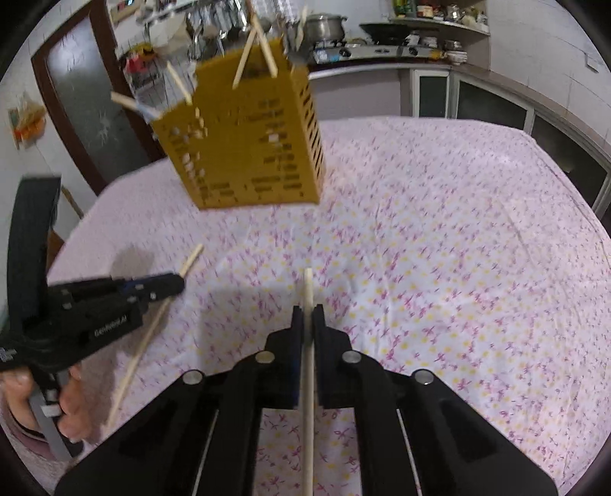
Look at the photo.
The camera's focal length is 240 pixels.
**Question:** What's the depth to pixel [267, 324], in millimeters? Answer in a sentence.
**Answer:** Pixel [267, 324] sits 159 millimeters from the camera.

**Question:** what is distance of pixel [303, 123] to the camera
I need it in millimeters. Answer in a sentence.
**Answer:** The depth of pixel [303, 123] is 172 millimeters.

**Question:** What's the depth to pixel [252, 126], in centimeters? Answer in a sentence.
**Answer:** From the lens, pixel [252, 126] is about 17.4 centimeters away.

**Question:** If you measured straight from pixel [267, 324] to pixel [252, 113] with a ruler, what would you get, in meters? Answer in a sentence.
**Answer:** The vector from pixel [267, 324] to pixel [252, 113] has a length of 0.164 meters.

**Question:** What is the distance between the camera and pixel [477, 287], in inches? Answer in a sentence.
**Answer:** Pixel [477, 287] lies at roughly 5.5 inches from the camera.

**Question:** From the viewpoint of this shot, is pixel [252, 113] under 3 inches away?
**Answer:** no

